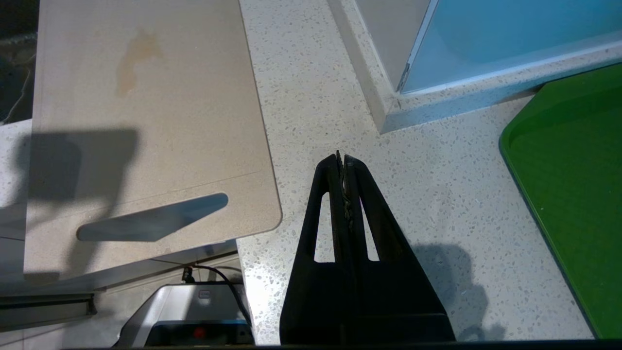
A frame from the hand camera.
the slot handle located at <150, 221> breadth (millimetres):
33
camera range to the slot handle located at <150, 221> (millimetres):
312
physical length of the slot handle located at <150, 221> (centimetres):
14.1
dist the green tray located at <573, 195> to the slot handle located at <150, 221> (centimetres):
42.7
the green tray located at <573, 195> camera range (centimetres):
30.4
